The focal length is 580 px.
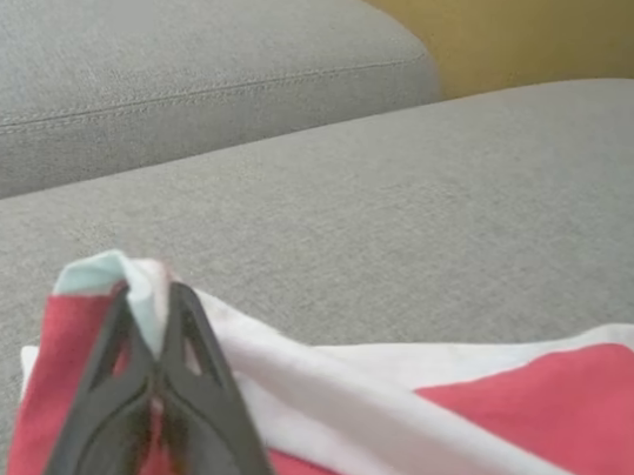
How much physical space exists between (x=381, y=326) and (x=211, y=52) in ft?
1.078

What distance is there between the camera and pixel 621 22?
695 millimetres

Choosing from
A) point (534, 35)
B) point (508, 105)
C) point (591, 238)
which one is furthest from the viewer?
point (534, 35)

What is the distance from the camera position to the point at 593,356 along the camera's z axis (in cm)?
17.2

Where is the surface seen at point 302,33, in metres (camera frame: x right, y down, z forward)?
(-0.013, -0.177, 0.517)

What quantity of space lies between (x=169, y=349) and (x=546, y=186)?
0.256 metres

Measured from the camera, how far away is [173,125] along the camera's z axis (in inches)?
16.25

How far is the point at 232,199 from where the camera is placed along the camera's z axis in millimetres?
243

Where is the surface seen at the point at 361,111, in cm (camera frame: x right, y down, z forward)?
(3.6, -11.1, 53.7)

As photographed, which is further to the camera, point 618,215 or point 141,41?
point 141,41

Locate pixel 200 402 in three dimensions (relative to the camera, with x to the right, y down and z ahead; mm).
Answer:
(-15, 22, 75)

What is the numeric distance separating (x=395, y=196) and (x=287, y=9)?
33.6 cm

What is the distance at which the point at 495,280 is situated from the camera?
224 millimetres

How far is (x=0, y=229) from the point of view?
196mm

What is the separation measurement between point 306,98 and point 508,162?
0.212 meters

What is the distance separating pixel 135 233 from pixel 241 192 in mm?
58

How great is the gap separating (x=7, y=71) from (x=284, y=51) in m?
0.228

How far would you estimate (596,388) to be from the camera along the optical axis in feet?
0.538

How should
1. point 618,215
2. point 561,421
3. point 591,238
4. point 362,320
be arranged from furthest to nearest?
point 618,215, point 591,238, point 362,320, point 561,421

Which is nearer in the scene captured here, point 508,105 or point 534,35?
point 508,105

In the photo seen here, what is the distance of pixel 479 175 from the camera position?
11.86 inches

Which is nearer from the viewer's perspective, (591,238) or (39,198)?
(39,198)

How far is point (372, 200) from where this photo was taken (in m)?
0.261
